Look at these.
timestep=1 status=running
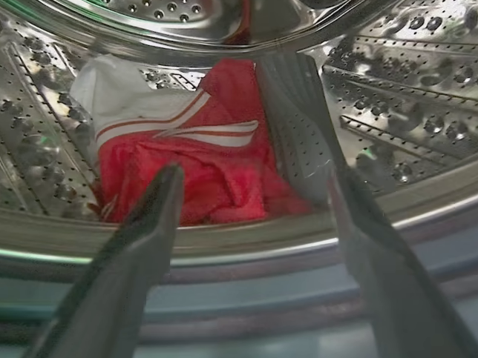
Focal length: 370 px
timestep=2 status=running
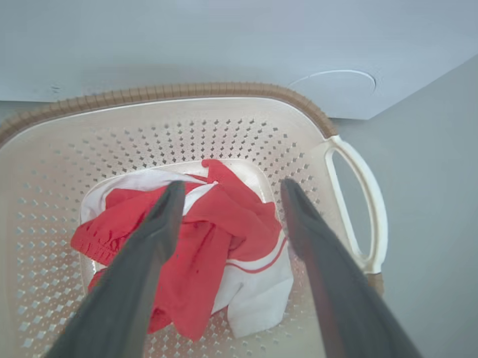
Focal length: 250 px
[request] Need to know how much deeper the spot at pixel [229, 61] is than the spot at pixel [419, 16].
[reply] 5.3 centimetres
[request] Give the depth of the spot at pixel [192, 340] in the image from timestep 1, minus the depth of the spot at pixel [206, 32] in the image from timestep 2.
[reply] -4.7 centimetres
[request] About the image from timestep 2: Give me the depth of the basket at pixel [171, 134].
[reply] 25.7 centimetres
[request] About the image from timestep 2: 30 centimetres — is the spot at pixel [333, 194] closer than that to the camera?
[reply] Yes
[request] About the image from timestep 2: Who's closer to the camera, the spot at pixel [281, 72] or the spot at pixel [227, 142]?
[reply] The spot at pixel [281, 72]
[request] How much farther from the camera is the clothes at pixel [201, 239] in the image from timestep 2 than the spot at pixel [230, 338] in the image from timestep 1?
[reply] 8.3 centimetres
